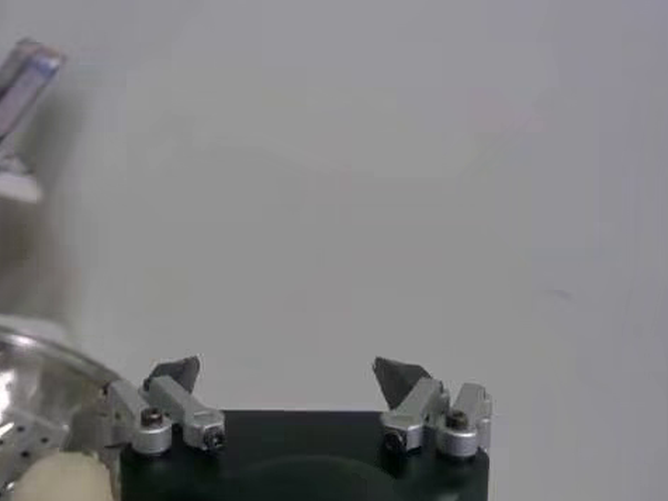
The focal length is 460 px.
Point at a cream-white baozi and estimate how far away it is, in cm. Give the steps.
Position in the image: (66, 483)
Endpoints: (16, 484), (110, 484)
Size in the image = 110 - 16 = 94 px
Physical size: about 6.4 cm
Distance = focal length * physical size / size in the image = 460 * 6.4 / 94 = 31.3 cm
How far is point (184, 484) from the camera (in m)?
0.13
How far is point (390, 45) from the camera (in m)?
0.53
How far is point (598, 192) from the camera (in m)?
0.36
